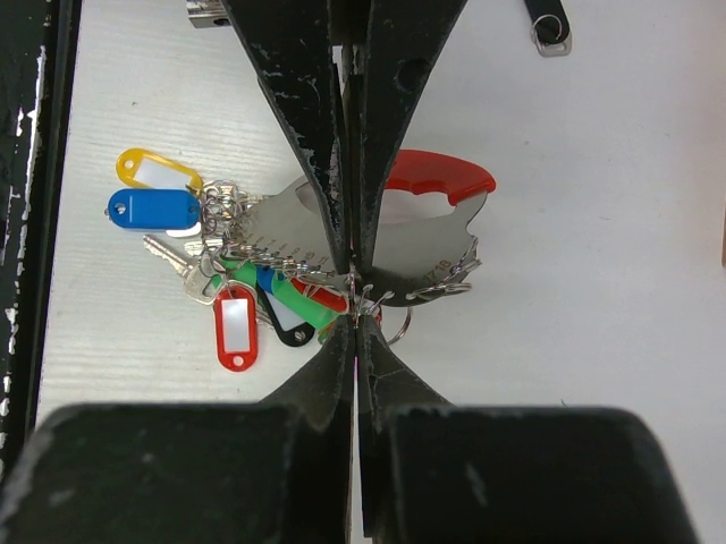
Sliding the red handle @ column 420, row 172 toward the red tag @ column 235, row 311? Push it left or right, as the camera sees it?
left
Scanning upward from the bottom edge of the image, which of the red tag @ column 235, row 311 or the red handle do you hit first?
the red tag
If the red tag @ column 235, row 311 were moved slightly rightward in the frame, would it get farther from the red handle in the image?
no
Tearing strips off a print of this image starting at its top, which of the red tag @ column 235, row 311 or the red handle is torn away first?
the red handle
